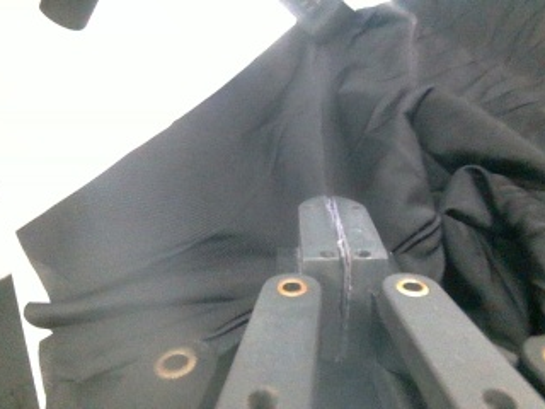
(1) please estimate depth for point (77, 24)
Roughly is fine.
Solution: 20 centimeters
(2) Distance of point (358, 26) from the lens? Roughly is fine.
Solution: 22 centimeters
(3) Give the depth of point (542, 51) relative to the camera. Roughly is fine.
Solution: 19 centimeters
(4) Could you tell me how far apart point (535, 92) and point (77, 24) really are? Roughly is fine.
Solution: 24 centimeters
(5) Estimate depth: point (443, 34). Roughly is fine.
Solution: 22 centimeters
